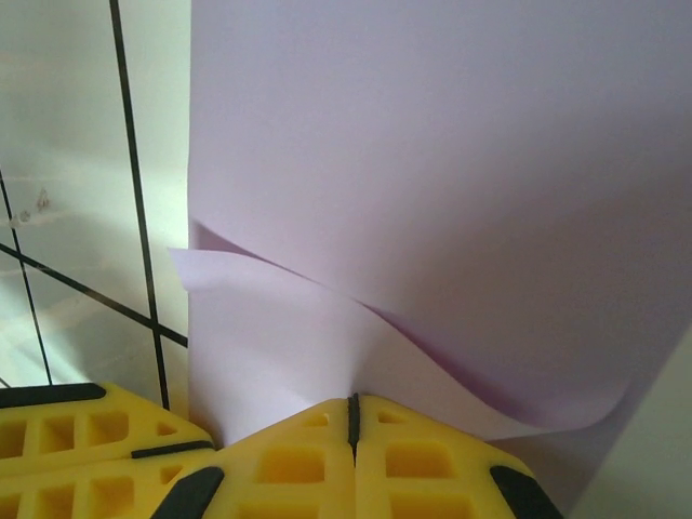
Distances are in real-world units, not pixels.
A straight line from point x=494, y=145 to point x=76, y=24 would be twelve centimetres long.
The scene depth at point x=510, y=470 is six centimetres.
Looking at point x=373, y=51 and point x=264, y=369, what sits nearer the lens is point x=373, y=51.
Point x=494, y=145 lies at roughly six centimetres from the camera.
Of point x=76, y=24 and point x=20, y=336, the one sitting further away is point x=20, y=336.
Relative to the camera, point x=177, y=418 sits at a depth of thirteen centimetres.
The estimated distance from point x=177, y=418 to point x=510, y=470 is ten centimetres.
